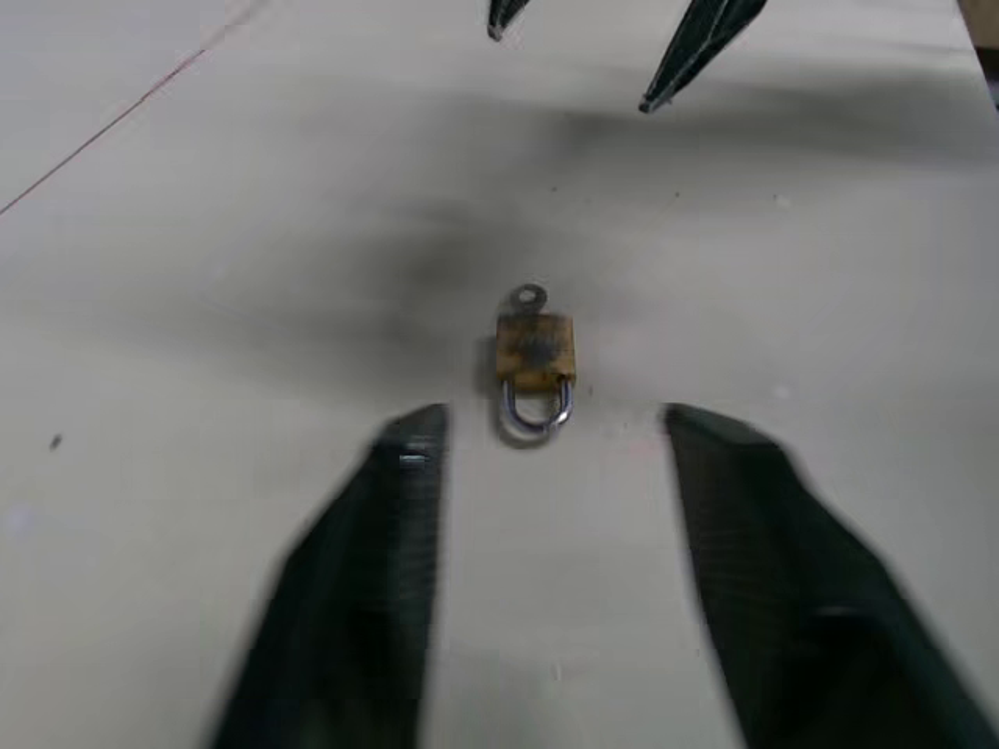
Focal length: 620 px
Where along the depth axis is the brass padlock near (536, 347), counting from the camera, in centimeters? Depth: 18 cm.
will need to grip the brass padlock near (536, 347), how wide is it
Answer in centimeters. My estimate is 2 cm.
